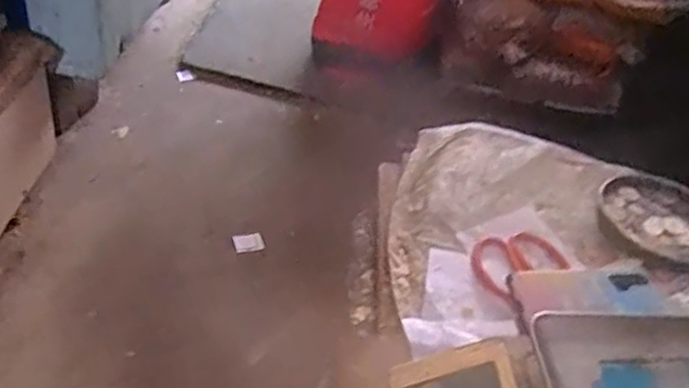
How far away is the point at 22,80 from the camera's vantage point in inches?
43.93

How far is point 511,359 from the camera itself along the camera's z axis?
1.753 feet

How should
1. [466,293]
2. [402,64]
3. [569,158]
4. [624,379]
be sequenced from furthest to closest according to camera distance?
[402,64], [569,158], [466,293], [624,379]

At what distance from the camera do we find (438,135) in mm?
872

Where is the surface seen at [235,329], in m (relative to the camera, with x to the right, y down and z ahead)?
(-0.197, 0.241, 1.190)

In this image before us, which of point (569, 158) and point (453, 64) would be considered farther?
point (453, 64)

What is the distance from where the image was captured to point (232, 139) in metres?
1.47

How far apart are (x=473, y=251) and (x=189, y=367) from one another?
0.58 meters

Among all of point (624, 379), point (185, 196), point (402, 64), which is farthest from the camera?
point (402, 64)

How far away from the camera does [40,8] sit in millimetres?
1074

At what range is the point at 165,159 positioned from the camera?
4.513 feet

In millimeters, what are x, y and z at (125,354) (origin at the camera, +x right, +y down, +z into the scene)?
(-362, 265, 1077)

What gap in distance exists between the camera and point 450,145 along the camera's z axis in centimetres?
86.1

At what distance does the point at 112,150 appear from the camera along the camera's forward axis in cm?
136.6

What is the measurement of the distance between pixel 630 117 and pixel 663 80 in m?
0.10

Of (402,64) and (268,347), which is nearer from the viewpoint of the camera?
(268,347)

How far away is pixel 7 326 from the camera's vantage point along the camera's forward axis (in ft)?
3.45

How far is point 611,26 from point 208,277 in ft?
3.21

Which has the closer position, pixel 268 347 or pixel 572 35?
pixel 268 347

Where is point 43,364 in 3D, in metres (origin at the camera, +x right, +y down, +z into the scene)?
(-0.477, 0.271, 1.019)

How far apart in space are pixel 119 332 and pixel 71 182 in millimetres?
336

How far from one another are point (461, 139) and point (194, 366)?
57.4cm

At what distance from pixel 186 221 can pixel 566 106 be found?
906mm
